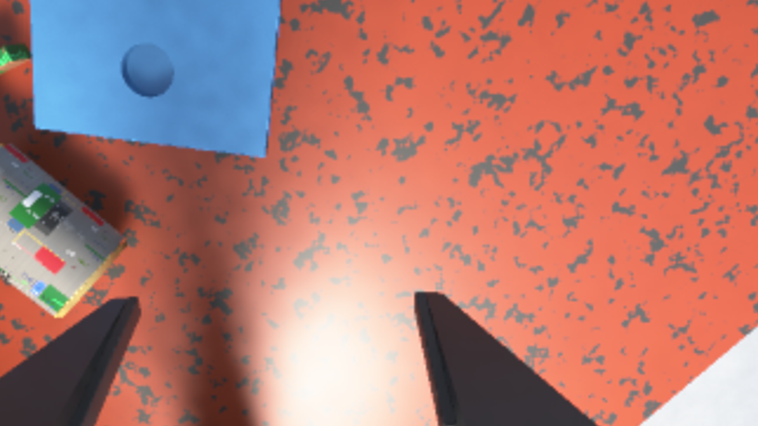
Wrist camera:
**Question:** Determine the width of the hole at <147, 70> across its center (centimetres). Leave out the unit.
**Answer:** 4

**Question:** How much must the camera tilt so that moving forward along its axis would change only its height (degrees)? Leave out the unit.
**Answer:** 19

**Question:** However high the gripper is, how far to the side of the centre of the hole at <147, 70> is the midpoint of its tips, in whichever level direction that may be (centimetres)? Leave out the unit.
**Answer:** 12

